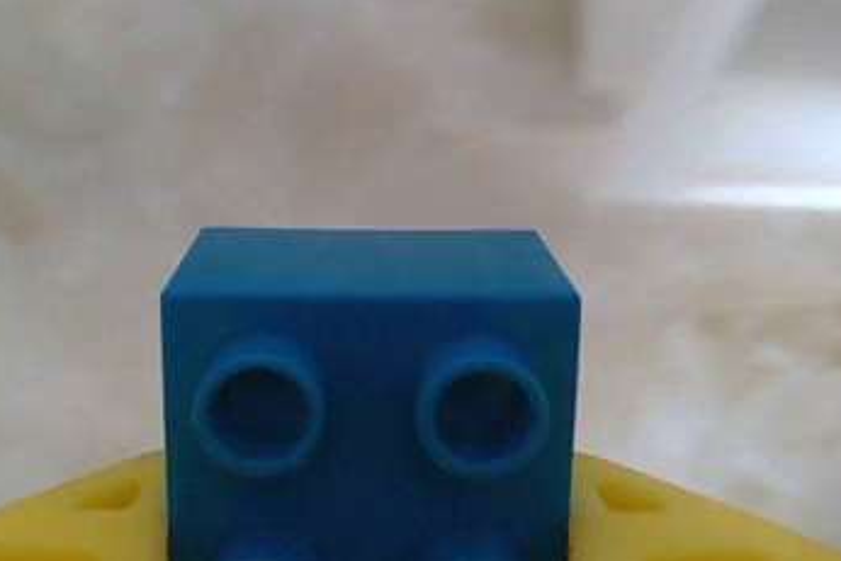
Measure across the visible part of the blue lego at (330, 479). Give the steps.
Physical size ~ 3.0 cm
Edge pixels: (168, 479), (569, 479)
Apparent size = 569 - 168 = 401 px
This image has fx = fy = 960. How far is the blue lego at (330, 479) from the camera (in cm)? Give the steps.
Distance from the camera = focal length * physical size / apparent size = 960 * 3.0 / 401 = 7.2 cm
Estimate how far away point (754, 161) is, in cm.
16.7
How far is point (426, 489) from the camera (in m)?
0.073
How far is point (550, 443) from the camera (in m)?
0.072
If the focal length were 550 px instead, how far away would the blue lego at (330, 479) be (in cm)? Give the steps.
Distance from the camera = focal length * physical size / apparent size = 550 * 3.0 / 401 = 4.1 cm
